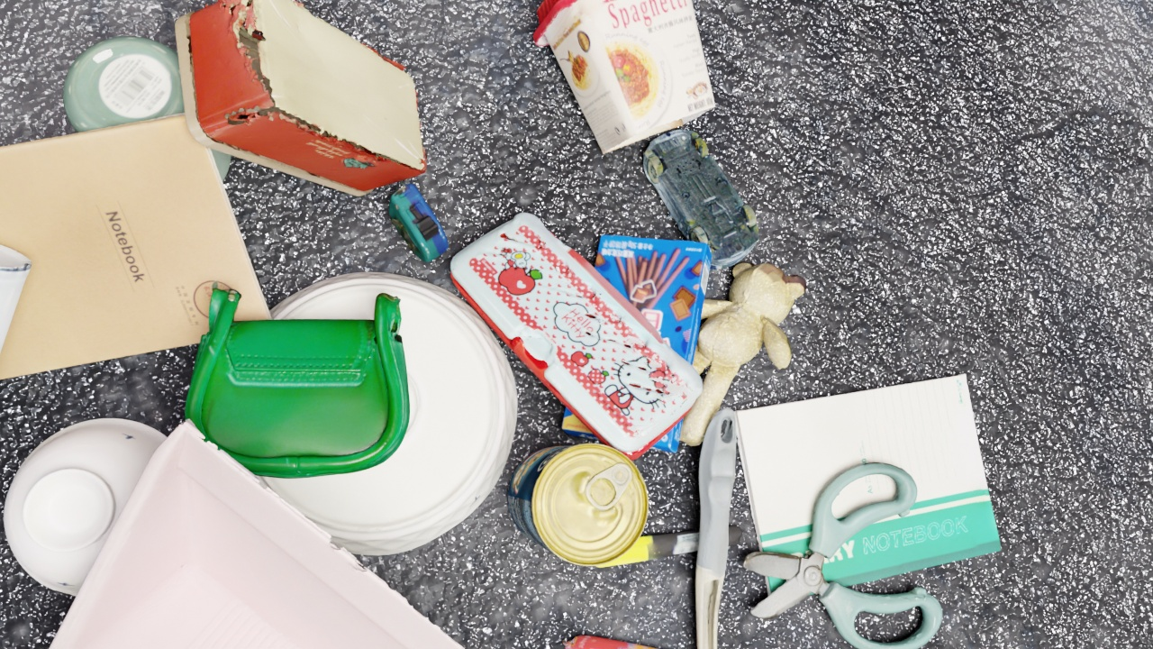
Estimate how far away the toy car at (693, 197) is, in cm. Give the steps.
Opposite edges: (658, 135), (743, 257)
Actual span ≈ 12.0 cm
Apparent span = √((743 − 658)² + (257 − 135)²) = 149 px
Focal length ≈ 830 px
Distance from the camera = focal length × actual span ÷ apparent span = 830 × 12.0 ÷ 149 = 66.8 cm
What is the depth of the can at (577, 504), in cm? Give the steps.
Opposite edges: (507, 502), (648, 502)
Actual span ≈ 9.6 cm
Apparent span = 648 − 507 = 141 px
Distance from the camera = focal length × actual span ÷ apparent span = 830 × 9.6 ÷ 141 = 56.5 cm
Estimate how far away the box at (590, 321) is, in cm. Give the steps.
Opposite edges: (483, 236), (669, 429)
Actual span ≈ 19.1 cm
Apparent span = √((669 − 483)² + (429 − 236)²) = 268 px
Distance from the camera = focal length × actual span ÷ apparent span = 830 × 19.1 ÷ 268 = 59.2 cm
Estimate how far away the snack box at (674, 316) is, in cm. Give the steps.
Opposite edges: (692, 240), (655, 449)
Actual span ≈ 15.9 cm
Apparent span = √((692 − 655)² + (449 − 240)²) = 212 px
Distance from the camera = focal length × actual span ÷ apparent span = 830 × 15.9 ÷ 212 = 62.2 cm
